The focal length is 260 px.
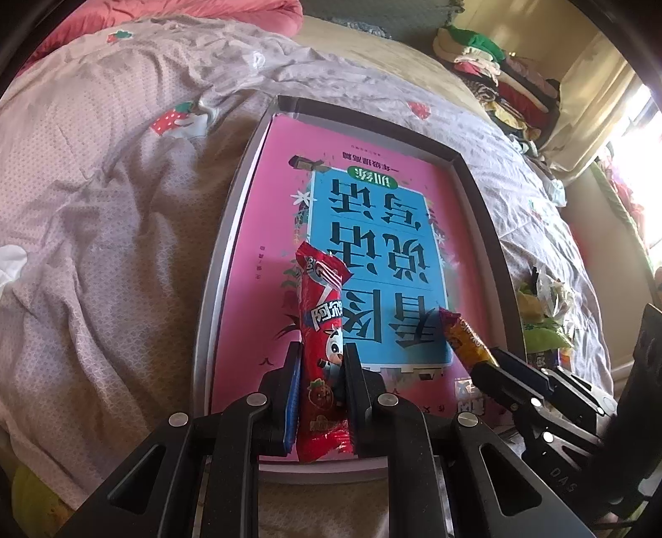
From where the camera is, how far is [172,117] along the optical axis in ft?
0.664

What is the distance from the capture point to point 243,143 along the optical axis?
0.211m

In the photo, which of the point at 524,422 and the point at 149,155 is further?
the point at 149,155

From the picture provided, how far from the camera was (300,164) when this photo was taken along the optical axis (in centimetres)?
21.4

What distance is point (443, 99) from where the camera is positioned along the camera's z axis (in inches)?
20.75

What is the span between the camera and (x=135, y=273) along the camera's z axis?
13.3cm

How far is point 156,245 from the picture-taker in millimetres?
143

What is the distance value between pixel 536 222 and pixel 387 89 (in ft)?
1.195

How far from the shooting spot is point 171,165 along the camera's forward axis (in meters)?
0.170

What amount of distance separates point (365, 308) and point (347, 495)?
124mm

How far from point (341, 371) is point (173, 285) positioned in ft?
0.355

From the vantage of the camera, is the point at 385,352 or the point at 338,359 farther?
the point at 385,352

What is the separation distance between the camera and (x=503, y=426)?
0.482ft

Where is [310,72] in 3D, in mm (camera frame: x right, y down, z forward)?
(-33, -341, 350)

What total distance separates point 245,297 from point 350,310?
2.63 inches

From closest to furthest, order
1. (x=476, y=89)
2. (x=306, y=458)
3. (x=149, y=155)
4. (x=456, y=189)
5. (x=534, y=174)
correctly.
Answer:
(x=306, y=458), (x=149, y=155), (x=456, y=189), (x=534, y=174), (x=476, y=89)

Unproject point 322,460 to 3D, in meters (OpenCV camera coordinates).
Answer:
(-0.004, 0.106, 0.115)
